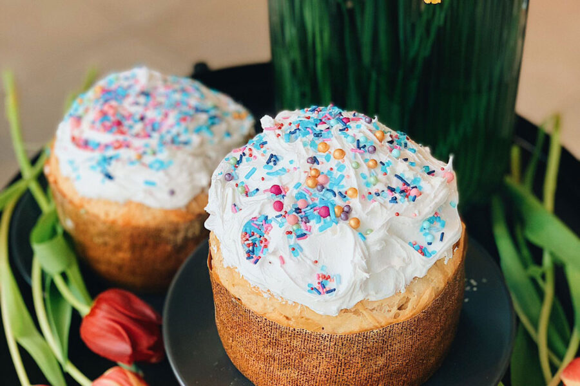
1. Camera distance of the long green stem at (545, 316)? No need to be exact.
around 0.60m
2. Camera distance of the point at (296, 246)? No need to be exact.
around 0.49m
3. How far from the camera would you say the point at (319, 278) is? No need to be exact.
around 0.49m
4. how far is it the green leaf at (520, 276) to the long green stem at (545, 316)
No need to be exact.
around 0.03m
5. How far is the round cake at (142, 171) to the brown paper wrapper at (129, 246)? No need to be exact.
around 0.05m
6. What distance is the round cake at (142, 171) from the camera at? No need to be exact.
around 0.60m
